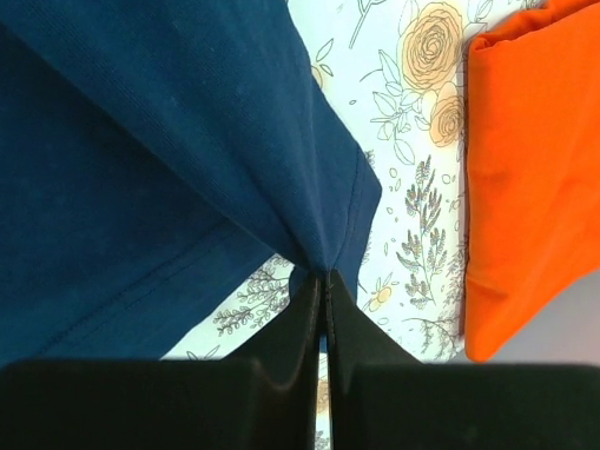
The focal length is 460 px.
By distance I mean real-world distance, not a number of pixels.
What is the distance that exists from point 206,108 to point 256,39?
2.4cm

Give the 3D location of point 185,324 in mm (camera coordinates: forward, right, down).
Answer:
(195, -47, 41)

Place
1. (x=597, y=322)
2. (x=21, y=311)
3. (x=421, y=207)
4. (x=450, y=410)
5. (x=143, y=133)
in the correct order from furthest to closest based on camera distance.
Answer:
(x=597, y=322)
(x=421, y=207)
(x=21, y=311)
(x=143, y=133)
(x=450, y=410)

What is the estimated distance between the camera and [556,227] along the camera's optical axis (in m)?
0.28

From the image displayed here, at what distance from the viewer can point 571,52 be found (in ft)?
0.72

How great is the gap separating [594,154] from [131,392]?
0.33 metres

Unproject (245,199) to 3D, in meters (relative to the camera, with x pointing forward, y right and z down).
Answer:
(0.144, -0.016, -0.008)

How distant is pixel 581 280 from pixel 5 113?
0.45 metres

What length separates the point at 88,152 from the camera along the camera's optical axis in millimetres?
145

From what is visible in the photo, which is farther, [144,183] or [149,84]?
[144,183]

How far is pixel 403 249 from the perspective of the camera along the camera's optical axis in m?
0.26

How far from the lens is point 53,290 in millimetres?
160

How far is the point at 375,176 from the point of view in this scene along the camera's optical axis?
0.21m

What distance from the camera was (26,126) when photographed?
0.13 meters

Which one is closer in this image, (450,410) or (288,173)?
(450,410)

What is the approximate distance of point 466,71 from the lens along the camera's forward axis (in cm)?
22.0

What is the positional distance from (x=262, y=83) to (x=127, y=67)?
3.5 cm

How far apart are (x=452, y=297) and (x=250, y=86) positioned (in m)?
0.23

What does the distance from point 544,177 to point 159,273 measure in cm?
20.3

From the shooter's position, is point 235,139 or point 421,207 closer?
point 235,139

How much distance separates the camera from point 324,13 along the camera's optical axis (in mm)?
168

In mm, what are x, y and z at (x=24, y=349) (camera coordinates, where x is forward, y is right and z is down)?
(163, -94, 42)

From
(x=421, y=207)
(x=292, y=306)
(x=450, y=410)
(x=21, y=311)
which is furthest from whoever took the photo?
(x=421, y=207)
